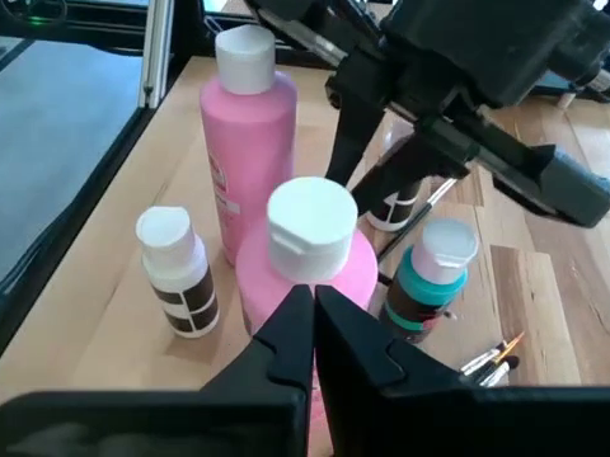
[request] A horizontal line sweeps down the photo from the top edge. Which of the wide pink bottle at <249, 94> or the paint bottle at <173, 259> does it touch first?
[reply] The wide pink bottle
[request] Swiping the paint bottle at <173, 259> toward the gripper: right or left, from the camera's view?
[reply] Right
